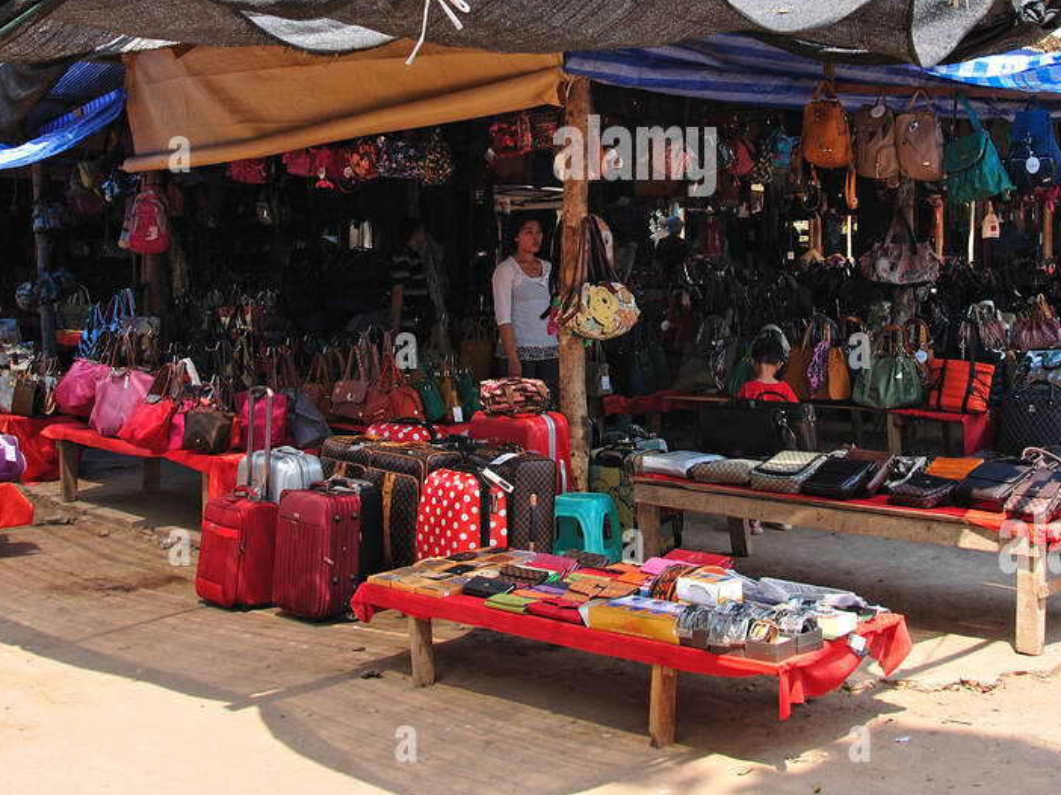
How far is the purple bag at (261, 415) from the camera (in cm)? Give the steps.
Opposite edges: (263, 387), (263, 449)
Real span ≈ 32.3 cm
Apparent span = 449 - 387 = 62 px
Focal length ≈ 1330 px
Depth = focal length × real span / apparent span = 1330 × 32.3 / 62 = 692.9 cm
